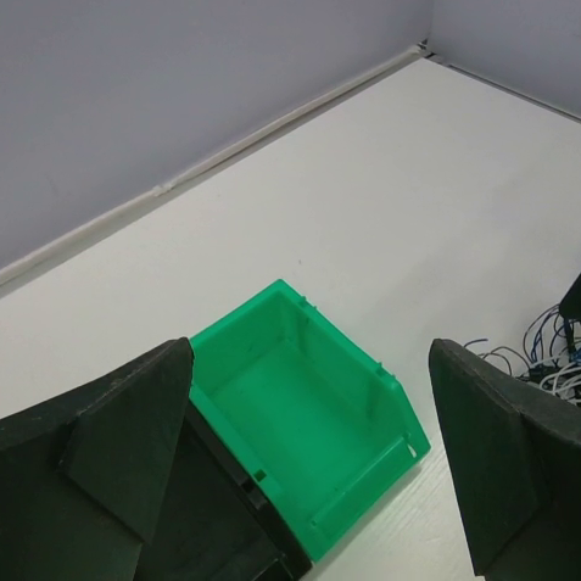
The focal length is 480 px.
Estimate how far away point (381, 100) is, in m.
0.720
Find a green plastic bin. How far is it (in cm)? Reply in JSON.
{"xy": [316, 419], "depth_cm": 41.1}
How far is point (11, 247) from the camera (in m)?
0.530
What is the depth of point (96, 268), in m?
0.529
